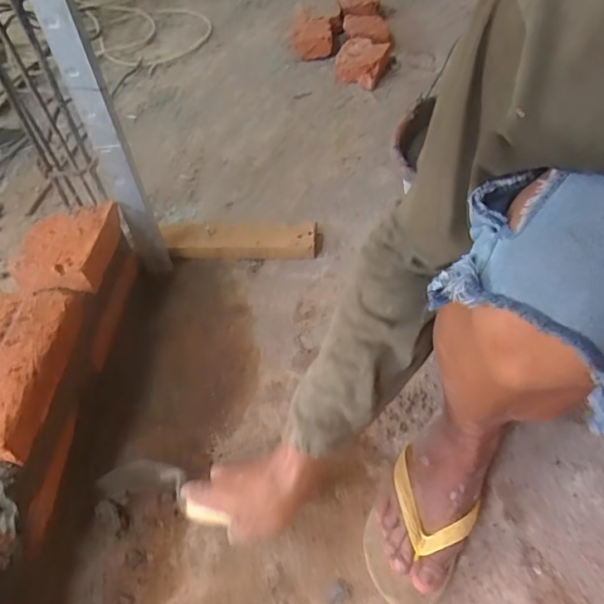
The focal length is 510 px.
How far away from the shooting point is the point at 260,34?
4.373ft

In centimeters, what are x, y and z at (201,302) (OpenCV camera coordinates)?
(-15.7, 0.1, 78.7)

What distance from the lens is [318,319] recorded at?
75.3cm

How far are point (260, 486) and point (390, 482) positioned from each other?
0.668ft

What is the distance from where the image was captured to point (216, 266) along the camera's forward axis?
0.83 metres

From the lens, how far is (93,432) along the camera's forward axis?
65.1 centimetres

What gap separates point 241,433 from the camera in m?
0.66

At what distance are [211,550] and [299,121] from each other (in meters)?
0.84

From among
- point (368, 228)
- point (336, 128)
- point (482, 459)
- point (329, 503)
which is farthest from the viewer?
point (336, 128)

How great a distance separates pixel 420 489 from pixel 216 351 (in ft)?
1.08

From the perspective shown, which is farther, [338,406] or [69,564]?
[69,564]

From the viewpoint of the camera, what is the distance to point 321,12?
4.261 feet

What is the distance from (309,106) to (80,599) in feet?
3.20

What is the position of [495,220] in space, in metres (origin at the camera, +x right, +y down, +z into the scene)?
(0.103, -0.044, 0.271)

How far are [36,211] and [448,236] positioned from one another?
32.24 inches

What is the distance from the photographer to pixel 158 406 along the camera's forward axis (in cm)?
68.0

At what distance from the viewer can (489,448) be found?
1.778 feet

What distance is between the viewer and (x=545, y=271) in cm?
22.7

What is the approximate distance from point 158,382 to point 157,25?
1068mm

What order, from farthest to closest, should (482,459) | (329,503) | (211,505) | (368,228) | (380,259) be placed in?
1. (368,228)
2. (329,503)
3. (482,459)
4. (211,505)
5. (380,259)

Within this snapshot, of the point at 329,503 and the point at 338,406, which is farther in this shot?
the point at 329,503

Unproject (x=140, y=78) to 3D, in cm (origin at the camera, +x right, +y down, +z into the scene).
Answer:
(-38.0, -52.7, 119.6)

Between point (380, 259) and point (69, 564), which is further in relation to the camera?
point (69, 564)
